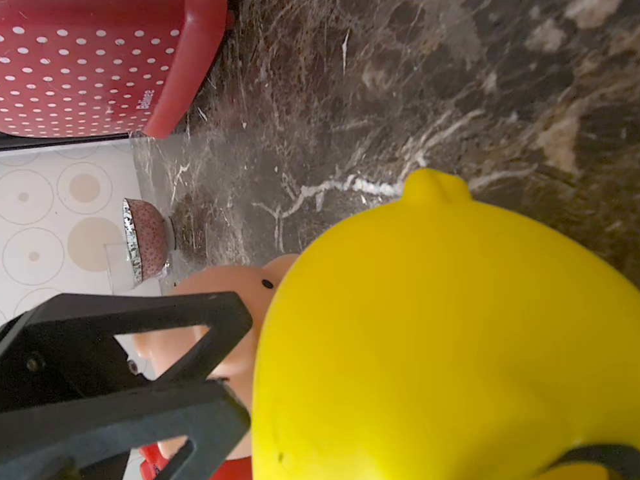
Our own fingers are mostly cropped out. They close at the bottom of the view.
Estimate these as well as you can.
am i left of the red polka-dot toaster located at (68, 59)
no
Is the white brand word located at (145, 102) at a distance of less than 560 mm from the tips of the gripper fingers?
yes
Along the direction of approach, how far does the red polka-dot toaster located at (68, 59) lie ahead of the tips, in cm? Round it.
around 25 cm
